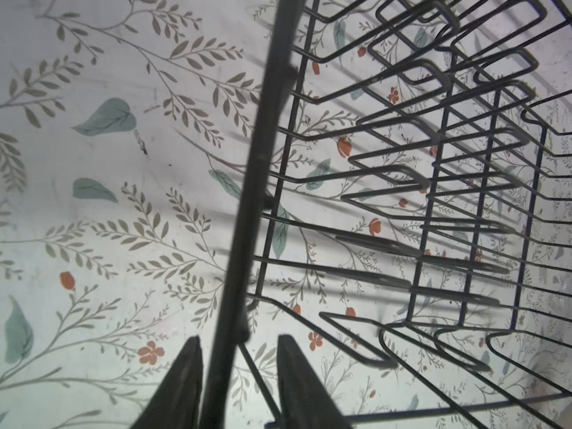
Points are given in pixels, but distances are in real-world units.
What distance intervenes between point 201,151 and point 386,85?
0.595 ft

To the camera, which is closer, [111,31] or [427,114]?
[111,31]

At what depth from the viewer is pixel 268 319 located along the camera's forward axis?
182 mm

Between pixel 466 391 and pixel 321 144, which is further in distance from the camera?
pixel 466 391

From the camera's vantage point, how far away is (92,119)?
0.382ft

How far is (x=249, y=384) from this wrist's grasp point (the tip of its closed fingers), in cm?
10.7

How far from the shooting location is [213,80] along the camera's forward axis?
0.499ft

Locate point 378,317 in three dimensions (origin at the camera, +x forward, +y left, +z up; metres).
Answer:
(0.244, -0.083, -0.090)

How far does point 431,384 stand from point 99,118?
0.378m

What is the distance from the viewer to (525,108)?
35.7cm

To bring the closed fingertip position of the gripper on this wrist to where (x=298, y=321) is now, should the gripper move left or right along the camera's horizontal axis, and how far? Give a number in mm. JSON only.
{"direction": "right", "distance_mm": 26}

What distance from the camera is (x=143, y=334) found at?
13.5 cm

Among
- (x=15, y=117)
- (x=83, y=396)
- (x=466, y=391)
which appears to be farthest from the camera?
(x=466, y=391)

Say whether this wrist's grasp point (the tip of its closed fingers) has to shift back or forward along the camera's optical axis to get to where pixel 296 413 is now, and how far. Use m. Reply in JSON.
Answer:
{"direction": "back", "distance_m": 0.024}

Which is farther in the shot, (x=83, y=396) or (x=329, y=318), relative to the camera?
(x=329, y=318)

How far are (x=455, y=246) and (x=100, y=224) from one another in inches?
13.38

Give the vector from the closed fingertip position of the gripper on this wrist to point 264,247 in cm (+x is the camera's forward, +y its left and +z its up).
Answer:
(8.4, -0.1, 2.7)

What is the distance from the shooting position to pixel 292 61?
18.2cm

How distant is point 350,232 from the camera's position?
22.0 cm

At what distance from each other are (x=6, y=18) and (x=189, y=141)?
102 millimetres

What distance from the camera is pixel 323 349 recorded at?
0.211 meters

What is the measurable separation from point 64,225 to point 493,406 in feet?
1.643

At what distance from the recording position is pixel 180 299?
0.146 metres

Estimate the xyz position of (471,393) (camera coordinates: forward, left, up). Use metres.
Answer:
(0.332, -0.214, -0.198)

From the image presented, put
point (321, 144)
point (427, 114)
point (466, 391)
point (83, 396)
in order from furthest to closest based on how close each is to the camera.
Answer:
1. point (466, 391)
2. point (427, 114)
3. point (321, 144)
4. point (83, 396)

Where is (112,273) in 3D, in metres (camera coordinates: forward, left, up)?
(0.125, 0.102, -0.032)

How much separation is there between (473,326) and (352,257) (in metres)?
0.211
